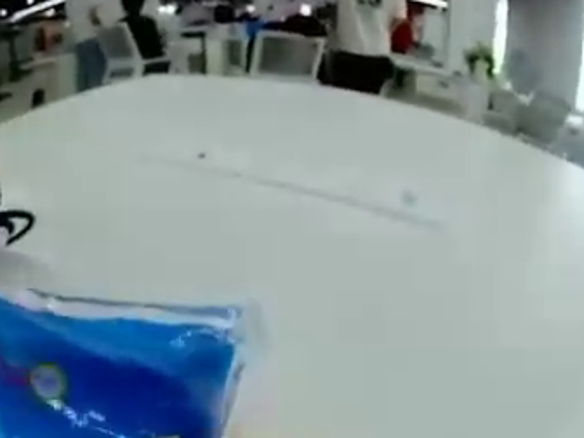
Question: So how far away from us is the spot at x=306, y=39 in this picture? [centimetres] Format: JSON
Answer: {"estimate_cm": 210.7}

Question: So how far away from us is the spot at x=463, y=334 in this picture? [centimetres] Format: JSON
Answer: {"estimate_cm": 17.6}

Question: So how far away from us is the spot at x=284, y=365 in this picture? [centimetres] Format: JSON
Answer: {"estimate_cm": 14.7}

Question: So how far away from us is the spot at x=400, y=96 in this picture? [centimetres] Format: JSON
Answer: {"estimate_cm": 257.0}

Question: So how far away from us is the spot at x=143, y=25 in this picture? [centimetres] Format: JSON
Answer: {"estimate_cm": 232.1}

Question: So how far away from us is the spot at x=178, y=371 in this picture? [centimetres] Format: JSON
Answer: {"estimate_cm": 10.5}

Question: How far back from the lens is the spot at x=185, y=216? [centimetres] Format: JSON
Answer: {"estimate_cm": 24.8}

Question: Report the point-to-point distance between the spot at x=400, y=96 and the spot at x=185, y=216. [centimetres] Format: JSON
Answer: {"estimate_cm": 265.7}

